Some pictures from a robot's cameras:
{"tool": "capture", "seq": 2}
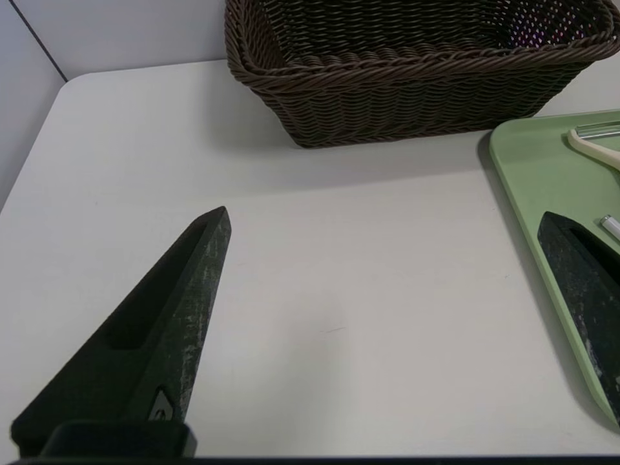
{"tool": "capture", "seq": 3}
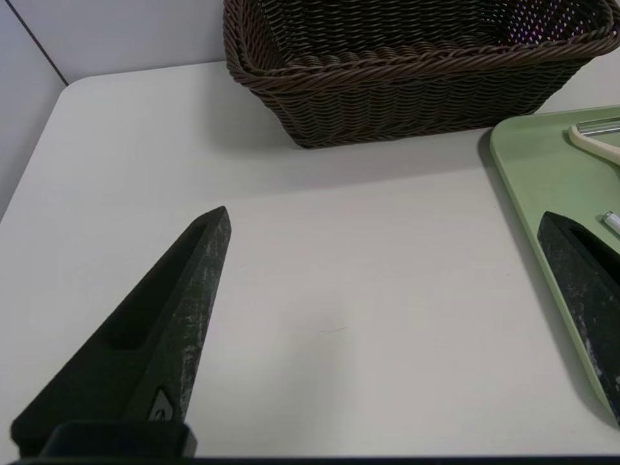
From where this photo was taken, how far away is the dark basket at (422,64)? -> 27.9 centimeters
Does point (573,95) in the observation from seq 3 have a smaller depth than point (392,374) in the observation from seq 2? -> No
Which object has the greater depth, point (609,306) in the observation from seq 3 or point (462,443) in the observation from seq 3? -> Point (462,443) in the observation from seq 3
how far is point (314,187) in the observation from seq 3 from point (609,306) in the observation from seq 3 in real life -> 28.8 centimeters
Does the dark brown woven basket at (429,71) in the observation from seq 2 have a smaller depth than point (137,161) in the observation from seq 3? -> Yes
